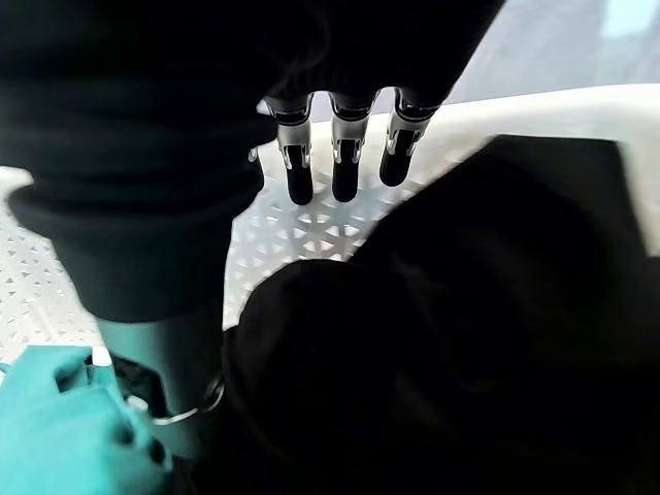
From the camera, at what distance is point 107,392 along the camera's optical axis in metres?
0.11

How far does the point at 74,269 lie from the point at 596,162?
170mm

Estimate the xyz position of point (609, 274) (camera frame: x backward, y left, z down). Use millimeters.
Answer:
(-116, -105, 4)

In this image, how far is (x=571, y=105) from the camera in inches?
5.34

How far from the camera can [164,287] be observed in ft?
0.20

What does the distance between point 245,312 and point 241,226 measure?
73 mm

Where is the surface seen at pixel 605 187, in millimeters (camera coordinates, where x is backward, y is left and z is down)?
(-123, -110, -29)

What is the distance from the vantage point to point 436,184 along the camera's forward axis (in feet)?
0.44

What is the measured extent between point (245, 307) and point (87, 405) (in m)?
0.06

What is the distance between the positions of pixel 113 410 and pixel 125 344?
0.169 feet

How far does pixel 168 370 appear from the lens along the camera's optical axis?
2.89 inches

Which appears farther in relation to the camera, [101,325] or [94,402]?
[94,402]

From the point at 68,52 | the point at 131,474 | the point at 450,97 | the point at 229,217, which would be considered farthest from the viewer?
the point at 450,97

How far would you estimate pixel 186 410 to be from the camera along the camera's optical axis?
83 millimetres

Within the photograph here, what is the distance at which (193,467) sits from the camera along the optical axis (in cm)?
9.7

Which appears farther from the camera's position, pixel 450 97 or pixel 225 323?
pixel 450 97

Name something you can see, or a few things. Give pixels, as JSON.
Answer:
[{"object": "black garment", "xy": [464, 339]}]

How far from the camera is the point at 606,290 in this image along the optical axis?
0.11m
